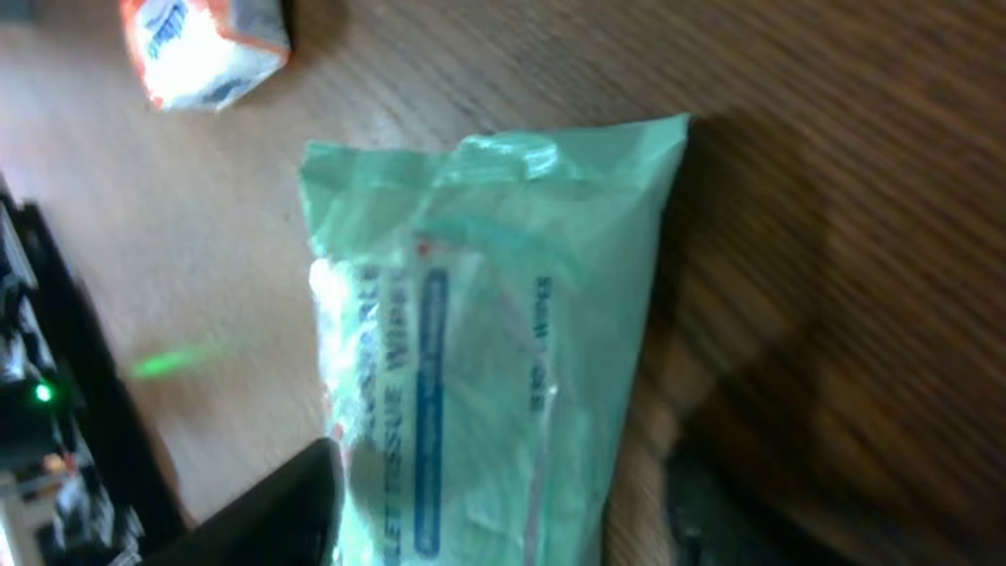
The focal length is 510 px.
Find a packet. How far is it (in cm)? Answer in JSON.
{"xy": [483, 242], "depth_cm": 7.9}
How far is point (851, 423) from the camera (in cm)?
7.8
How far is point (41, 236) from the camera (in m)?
0.42
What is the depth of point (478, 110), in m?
0.11
